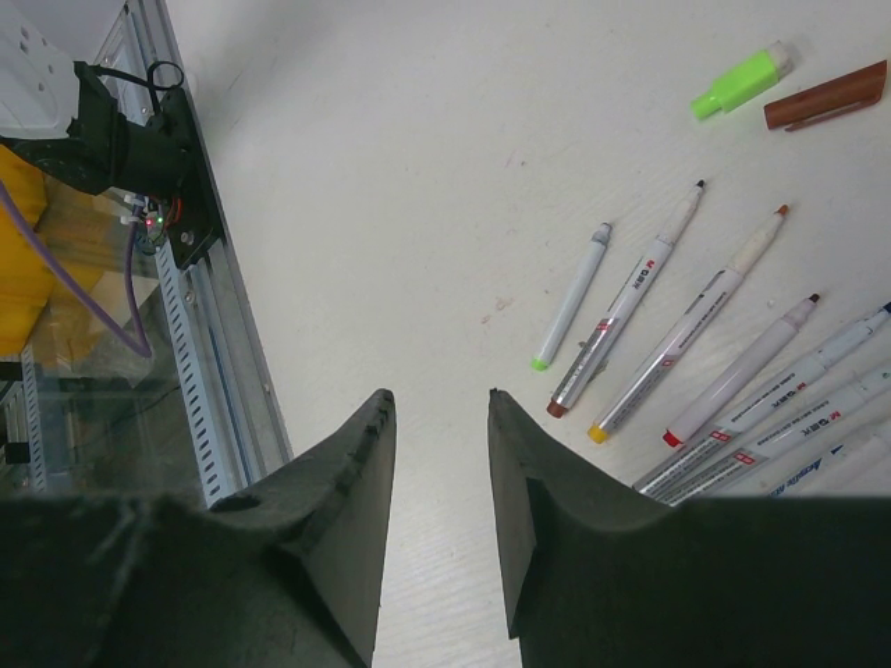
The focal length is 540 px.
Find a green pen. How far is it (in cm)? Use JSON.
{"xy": [744, 82], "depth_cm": 23.4}
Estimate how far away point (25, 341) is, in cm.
75.7
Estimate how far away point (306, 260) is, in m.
0.41
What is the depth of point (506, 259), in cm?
30.9
